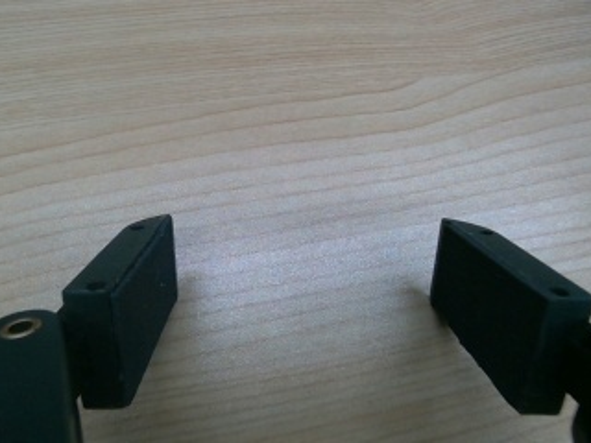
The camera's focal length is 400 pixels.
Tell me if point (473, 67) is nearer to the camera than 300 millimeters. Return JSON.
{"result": true}
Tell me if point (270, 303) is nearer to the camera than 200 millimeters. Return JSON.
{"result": true}
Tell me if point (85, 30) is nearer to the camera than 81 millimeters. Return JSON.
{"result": false}
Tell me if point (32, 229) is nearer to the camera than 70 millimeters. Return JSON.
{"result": false}
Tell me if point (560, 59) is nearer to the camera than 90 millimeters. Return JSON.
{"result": false}
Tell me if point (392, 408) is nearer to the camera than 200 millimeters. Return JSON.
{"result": true}
